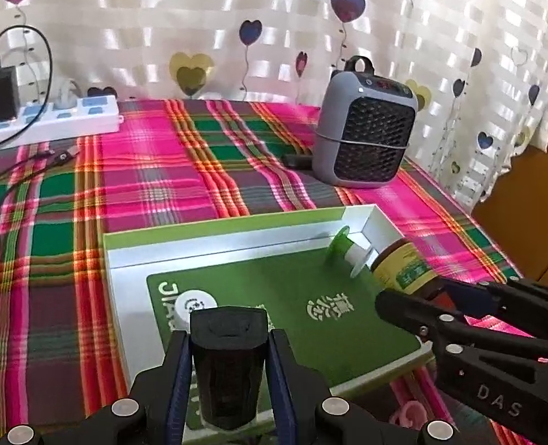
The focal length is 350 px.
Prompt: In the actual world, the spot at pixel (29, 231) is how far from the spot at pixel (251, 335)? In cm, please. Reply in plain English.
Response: Just about 23.3 cm.

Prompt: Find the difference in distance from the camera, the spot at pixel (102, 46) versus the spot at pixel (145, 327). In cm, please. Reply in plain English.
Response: It's 19.7 cm deeper.

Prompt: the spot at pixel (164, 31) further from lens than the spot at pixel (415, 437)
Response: yes

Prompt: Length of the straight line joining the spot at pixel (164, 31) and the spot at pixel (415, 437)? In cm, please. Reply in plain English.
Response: Around 52.3 cm.

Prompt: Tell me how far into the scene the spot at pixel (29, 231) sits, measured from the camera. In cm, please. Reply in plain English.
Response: 23.6 cm or so.

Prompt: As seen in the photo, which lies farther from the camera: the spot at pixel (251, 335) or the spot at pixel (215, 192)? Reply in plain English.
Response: The spot at pixel (215, 192) is the farther one.

